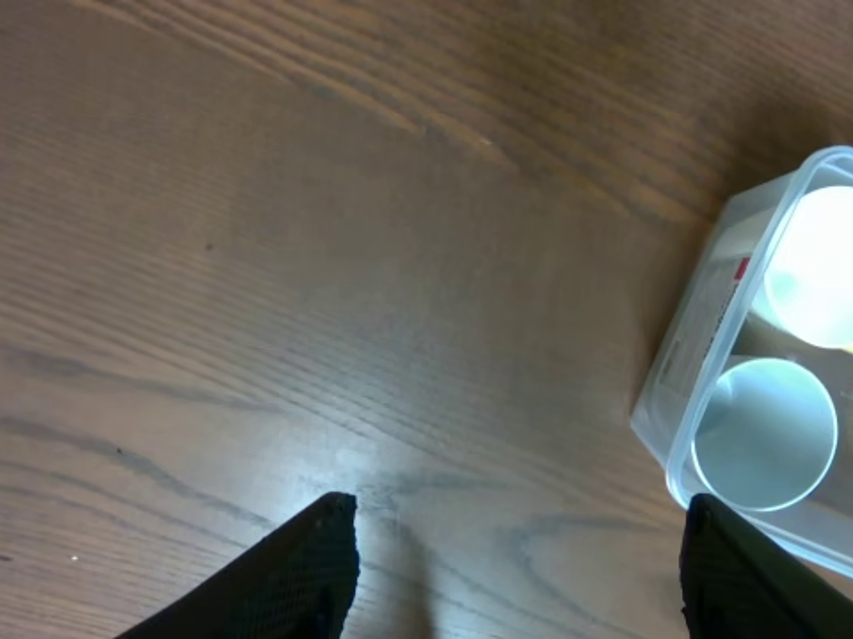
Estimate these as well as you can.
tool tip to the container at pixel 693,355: 222 mm
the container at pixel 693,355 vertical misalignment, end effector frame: 74 mm down
